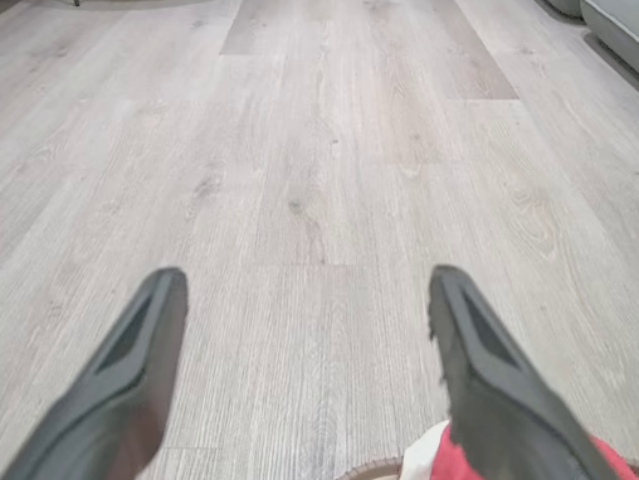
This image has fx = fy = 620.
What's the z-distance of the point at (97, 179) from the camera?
1127 mm

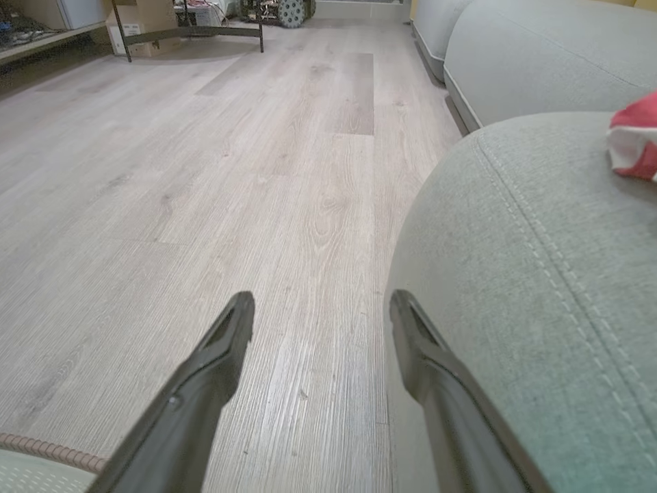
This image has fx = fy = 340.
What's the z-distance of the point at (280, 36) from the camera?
2412 mm

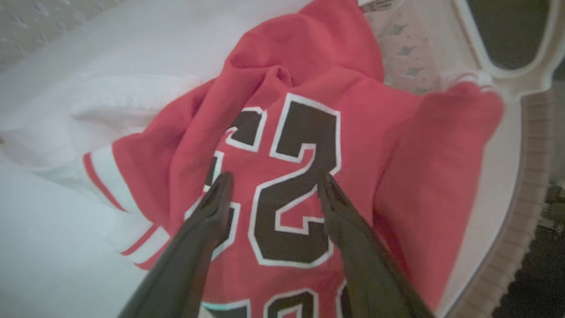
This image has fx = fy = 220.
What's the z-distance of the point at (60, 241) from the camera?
122 mm

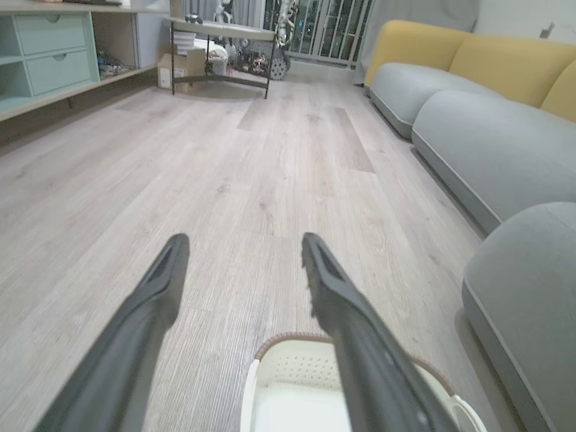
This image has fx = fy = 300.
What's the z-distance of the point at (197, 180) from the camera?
1108 mm

